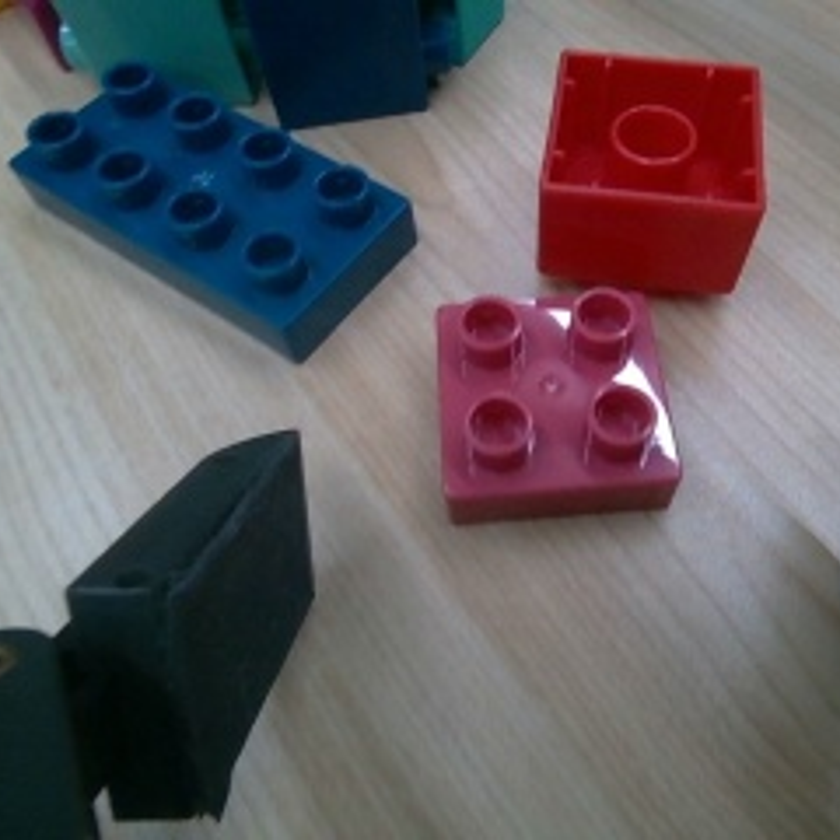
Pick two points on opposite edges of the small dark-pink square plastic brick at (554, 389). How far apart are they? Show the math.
Actual span ≈ 3.2 cm
Opposite edges: (548, 299), (564, 512)
Span in the image = √((564 - 548)² + (512 - 299)²) = 214 px
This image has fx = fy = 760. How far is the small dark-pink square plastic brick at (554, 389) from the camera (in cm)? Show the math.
Distance from the camera = focal length · actual span / span in the image = 760 · 3.2 / 214 = 11.4 cm
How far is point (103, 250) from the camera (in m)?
0.131
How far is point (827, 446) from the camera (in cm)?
11.4
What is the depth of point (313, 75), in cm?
13.7
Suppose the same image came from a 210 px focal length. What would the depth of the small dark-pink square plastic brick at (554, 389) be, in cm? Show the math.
Distance from the camera = focal length · actual span / span in the image = 210 · 3.2 / 214 = 3.1 cm
